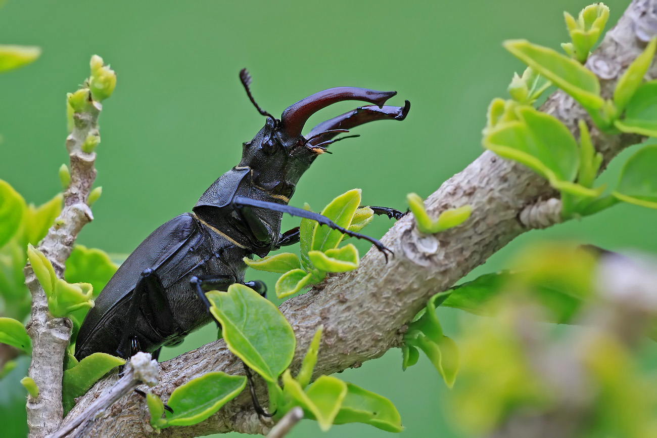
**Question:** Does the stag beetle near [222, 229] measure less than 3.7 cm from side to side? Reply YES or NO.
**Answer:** YES

